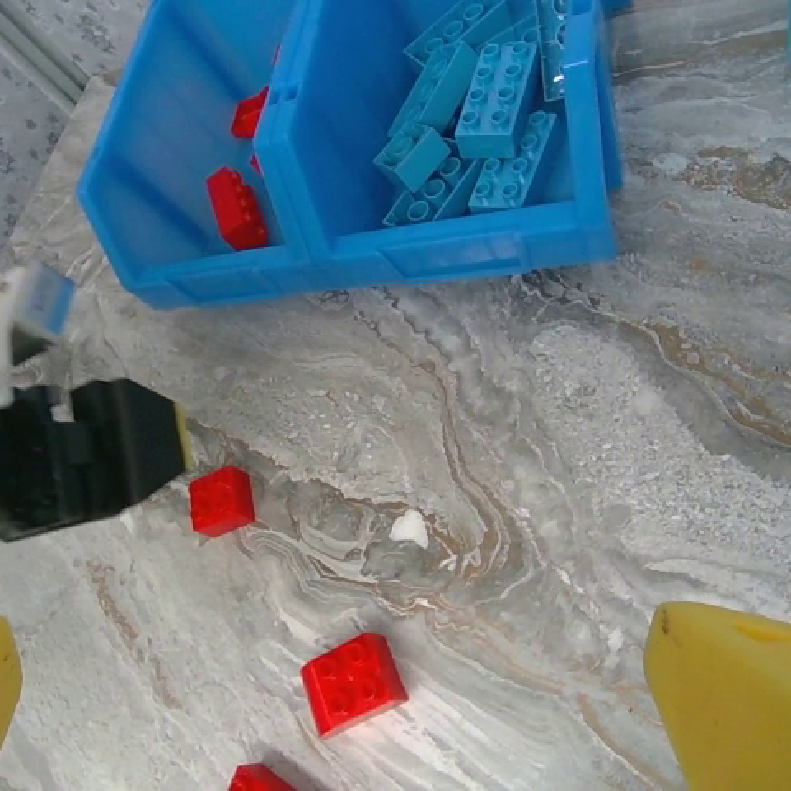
Along the camera's viewing axis, the red lego at (353, 684) is 29.2 cm out.
The span of the red lego at (353, 684) from edge to edge is 4.4 cm.
The small blue brick at (505, 89) has a width of 3.5 cm.
The longest visible dimension of the small blue brick at (505, 89) is 6.8 cm.
The red lego at (353, 684) and the small blue brick at (505, 89) are 31.5 cm apart.
